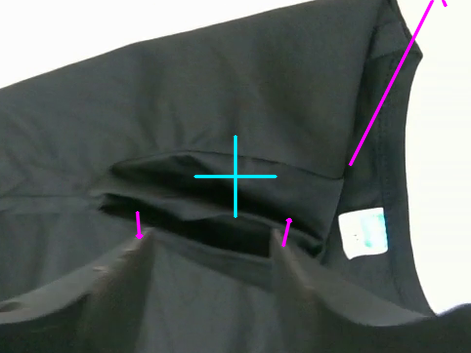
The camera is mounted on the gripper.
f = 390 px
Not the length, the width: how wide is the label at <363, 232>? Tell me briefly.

In reality, the label at <363, 232> is 2.5 cm wide.

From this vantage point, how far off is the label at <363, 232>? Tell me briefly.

The range from the camera to the label at <363, 232> is 21.4 cm.

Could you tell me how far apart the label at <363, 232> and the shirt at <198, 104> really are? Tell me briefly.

As the crow flies, the label at <363, 232> to the shirt at <198, 104> is 12.2 cm.

